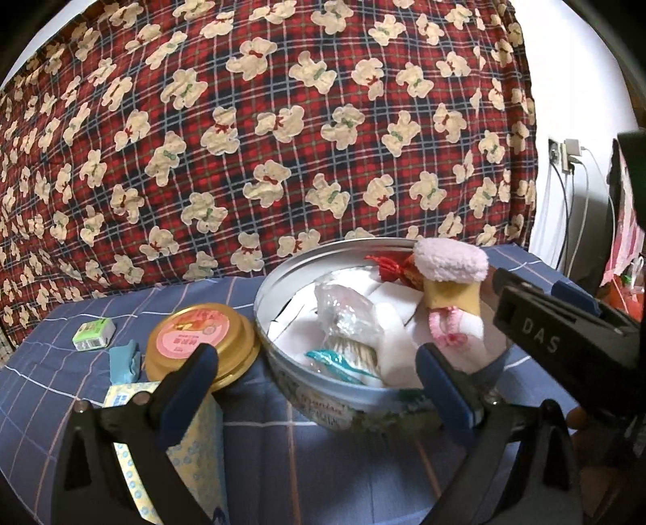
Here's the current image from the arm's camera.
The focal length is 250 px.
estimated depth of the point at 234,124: 0.299 metres
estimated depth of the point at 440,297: 0.227 metres
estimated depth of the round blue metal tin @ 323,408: 0.151 metres
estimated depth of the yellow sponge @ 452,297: 0.219 metres
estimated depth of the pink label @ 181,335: 0.199 metres
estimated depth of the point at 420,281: 0.296 metres
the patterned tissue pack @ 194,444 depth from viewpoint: 0.105 metres
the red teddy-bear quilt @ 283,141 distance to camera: 0.328 metres
